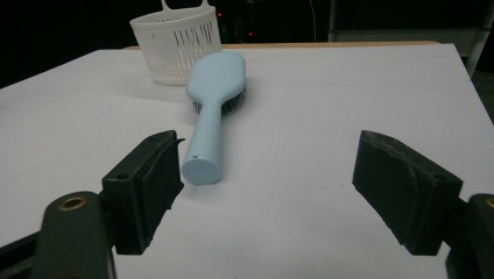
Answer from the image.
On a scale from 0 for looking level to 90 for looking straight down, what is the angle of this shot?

Roughly 35 deg.

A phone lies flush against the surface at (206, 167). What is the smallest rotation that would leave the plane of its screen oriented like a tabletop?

Roughly 90 deg.

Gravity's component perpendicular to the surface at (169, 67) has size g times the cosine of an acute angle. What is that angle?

Roughly 88 deg.

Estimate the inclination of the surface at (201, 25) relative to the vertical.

Roughly 10 deg.

